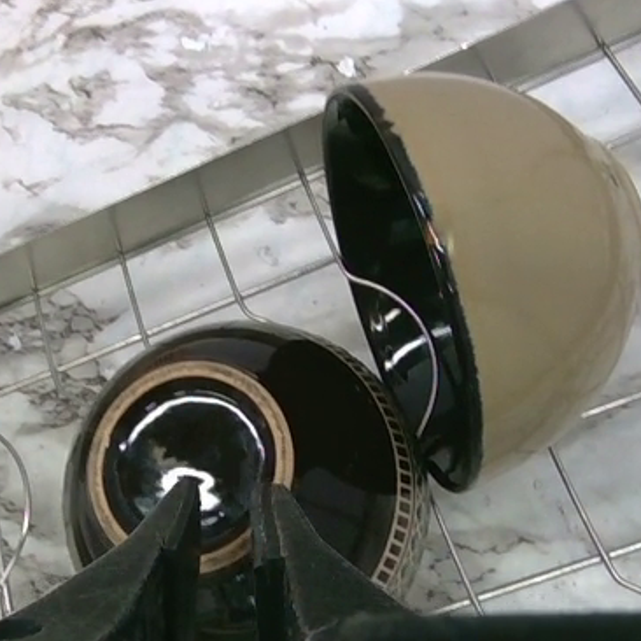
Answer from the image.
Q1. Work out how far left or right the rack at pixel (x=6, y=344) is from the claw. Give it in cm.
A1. left 11.2 cm

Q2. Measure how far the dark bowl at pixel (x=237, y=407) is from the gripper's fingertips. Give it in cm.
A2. 2.7 cm

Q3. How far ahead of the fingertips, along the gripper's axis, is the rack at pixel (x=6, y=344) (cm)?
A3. 15.6 cm

